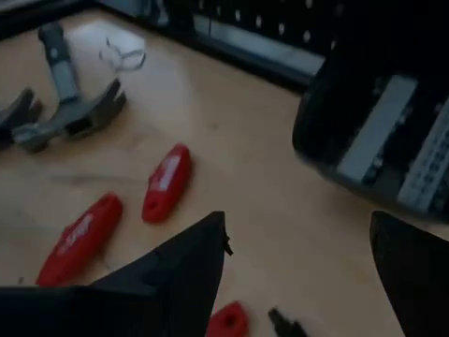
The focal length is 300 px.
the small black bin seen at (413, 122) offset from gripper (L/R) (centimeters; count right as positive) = +8.3
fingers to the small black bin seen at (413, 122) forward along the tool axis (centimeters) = 9.4
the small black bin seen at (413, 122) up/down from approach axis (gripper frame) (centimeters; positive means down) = -1.7
